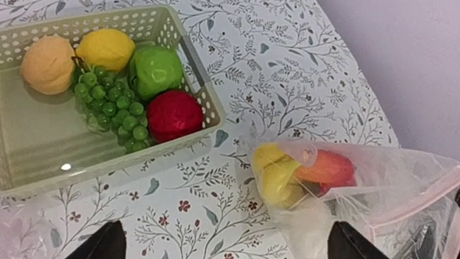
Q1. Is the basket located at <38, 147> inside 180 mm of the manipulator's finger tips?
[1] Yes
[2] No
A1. 2

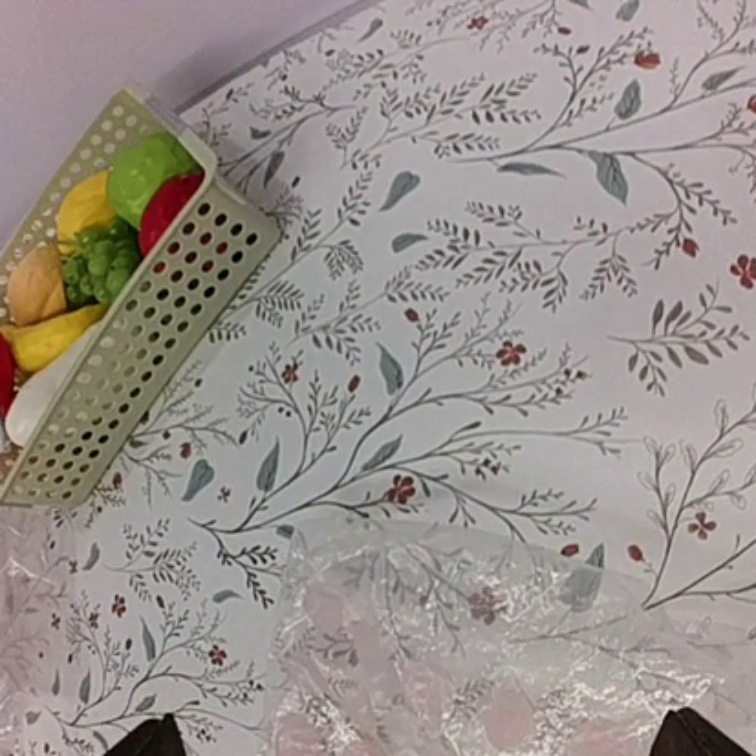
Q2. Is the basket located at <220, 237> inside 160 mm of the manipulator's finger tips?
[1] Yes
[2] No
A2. 2

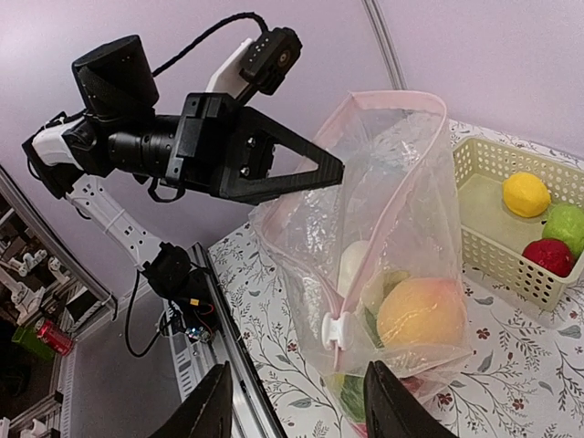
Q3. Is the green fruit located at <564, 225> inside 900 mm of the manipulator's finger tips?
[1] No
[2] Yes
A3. 2

